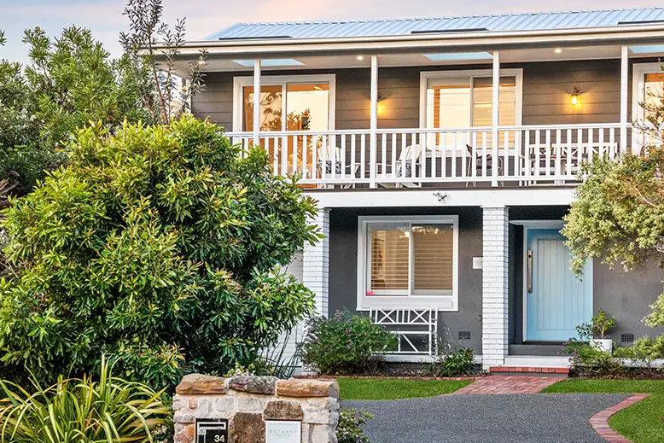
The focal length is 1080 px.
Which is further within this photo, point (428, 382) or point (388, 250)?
point (388, 250)

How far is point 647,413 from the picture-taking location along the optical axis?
12938mm

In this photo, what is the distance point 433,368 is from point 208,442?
10878 mm

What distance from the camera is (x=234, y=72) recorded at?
21659 millimetres

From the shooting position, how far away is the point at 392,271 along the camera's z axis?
66.7ft

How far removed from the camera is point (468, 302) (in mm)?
19662

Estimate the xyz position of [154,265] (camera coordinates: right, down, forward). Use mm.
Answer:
(-1515, 379, 9184)

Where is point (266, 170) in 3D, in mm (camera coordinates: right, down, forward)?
(-658, -516, 10835)

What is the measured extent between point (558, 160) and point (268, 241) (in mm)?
8810

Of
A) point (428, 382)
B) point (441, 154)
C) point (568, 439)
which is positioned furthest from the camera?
point (441, 154)

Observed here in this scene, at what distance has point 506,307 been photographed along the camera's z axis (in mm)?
18466

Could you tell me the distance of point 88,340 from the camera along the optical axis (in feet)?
30.5

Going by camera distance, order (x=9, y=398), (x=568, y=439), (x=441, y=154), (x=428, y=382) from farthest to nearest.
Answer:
1. (x=441, y=154)
2. (x=428, y=382)
3. (x=568, y=439)
4. (x=9, y=398)

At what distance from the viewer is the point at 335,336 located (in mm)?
17849

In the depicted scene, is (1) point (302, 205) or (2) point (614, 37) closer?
(1) point (302, 205)

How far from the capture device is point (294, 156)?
18.6 metres

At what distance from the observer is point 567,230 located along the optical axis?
15579mm

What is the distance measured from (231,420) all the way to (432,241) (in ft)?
41.6

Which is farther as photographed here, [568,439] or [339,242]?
[339,242]

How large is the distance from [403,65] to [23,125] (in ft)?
23.9

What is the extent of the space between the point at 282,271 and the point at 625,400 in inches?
226

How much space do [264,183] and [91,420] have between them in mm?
3098

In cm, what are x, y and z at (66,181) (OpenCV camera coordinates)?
(-240, -36, 967)
